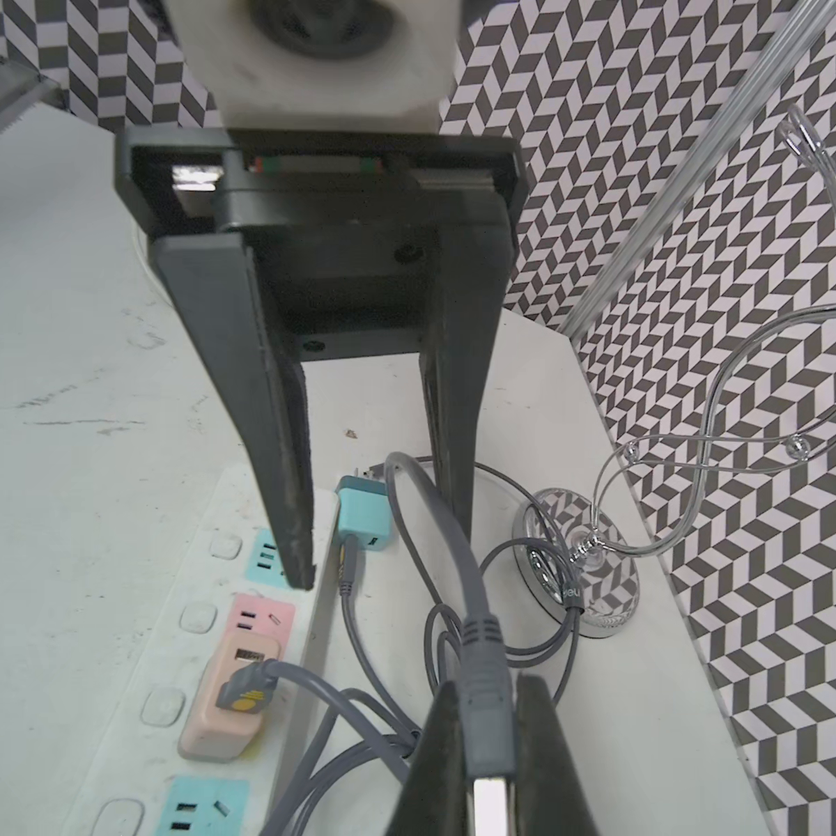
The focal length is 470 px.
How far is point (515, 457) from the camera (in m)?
0.584
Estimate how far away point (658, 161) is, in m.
0.655
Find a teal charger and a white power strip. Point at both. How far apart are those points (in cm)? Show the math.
Teal charger: pixel (365, 506), depth ≈ 36.8 cm
White power strip: pixel (137, 761), depth ≈ 21.4 cm
Gap in the image plane ≈ 11.5 cm
Depth gap = 36.8 - 21.4 = 15.4 cm
Total distance = sqrt(gap in the image plane^2 + depth gap^2) = sqrt(11.5^2 + 15.4^2) = 19.2 cm
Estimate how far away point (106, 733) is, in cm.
21.5
